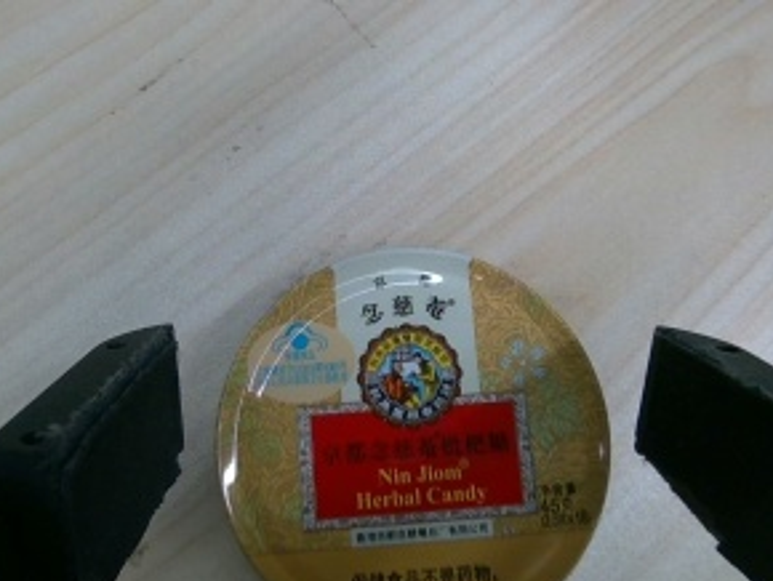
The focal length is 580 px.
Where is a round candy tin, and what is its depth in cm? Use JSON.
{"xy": [417, 457], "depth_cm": 10.1}
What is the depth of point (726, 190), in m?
0.134
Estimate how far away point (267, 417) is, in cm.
10.1
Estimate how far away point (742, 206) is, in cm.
13.4
